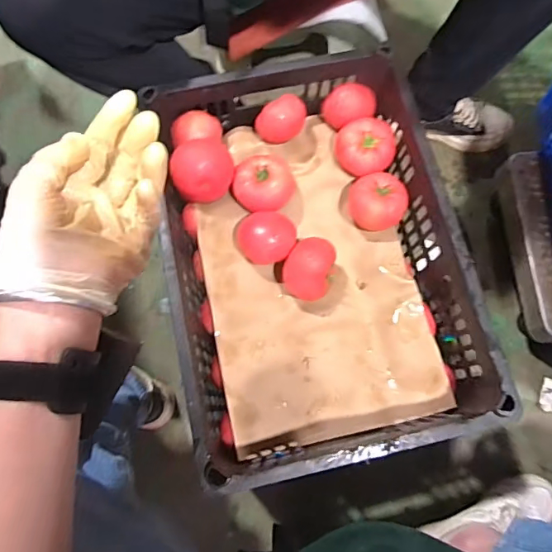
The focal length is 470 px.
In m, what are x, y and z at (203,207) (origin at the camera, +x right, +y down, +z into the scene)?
(-0.105, -0.099, 0.684)

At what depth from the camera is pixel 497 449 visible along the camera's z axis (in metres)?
0.787

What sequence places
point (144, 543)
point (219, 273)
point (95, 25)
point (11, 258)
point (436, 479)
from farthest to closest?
point (436, 479)
point (219, 273)
point (95, 25)
point (144, 543)
point (11, 258)

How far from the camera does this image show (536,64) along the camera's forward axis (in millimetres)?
1065

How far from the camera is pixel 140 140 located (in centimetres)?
31.2

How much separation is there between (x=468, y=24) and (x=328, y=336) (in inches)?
20.13

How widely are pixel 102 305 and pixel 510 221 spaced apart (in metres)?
0.758

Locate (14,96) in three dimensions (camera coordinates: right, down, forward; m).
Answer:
(-0.632, -0.435, 1.138)

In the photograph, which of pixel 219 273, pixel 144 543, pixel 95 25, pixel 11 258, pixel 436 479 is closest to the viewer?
pixel 11 258

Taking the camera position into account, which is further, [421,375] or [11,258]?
[421,375]

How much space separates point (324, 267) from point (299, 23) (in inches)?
18.61

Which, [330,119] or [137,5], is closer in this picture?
[137,5]

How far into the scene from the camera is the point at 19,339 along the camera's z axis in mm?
248

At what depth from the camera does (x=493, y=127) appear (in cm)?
91.8

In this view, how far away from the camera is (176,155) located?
646mm

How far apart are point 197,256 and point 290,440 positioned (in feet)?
0.932

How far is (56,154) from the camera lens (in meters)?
0.293

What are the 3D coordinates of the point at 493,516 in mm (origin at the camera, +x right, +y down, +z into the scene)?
(312, 344, 674)

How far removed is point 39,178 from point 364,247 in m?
0.485

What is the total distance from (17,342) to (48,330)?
16mm

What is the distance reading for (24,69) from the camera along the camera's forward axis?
3.881 feet

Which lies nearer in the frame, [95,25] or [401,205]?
[95,25]

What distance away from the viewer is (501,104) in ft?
3.291
